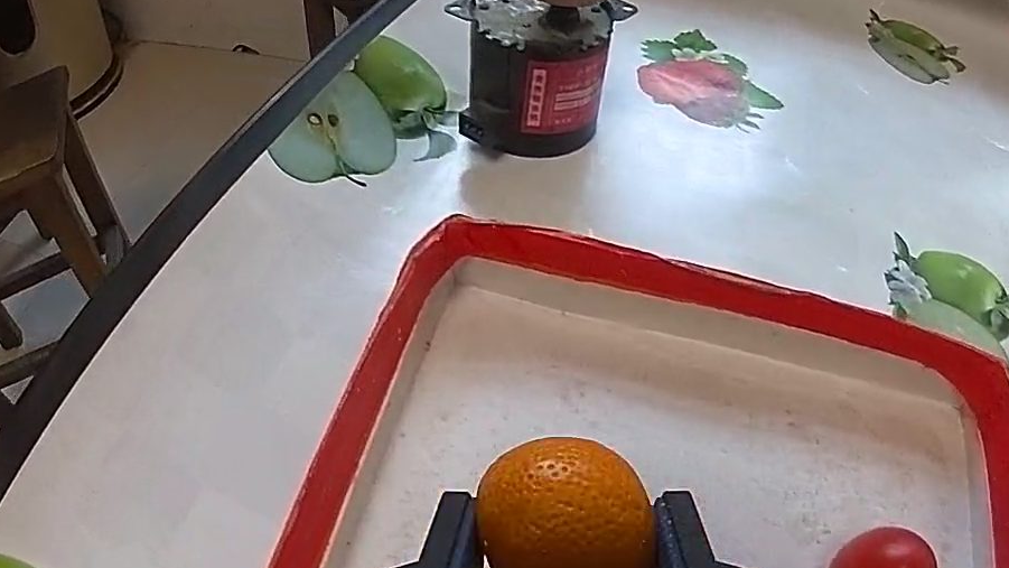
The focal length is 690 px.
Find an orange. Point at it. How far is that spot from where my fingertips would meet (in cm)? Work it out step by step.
Where the fingertips would meet: at (561, 514), depth ≈ 13.1 cm
Orange: at (563, 511), depth ≈ 10.6 cm
Forward = object depth − fingertip depth = 10.6 − 13.1 = -2.5 cm
Right of the fingertips ≈ 0.0 cm
Down from the fingertips ≈ -0.7 cm
Straight-line distance = √(forward² + right² + down²) = √((-2.5)² + 0.0² + (-0.7)²) = 2.6 cm
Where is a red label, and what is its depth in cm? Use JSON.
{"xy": [563, 92], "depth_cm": 26.0}
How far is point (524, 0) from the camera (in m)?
0.258
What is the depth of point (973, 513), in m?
0.199
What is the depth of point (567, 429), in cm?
20.5
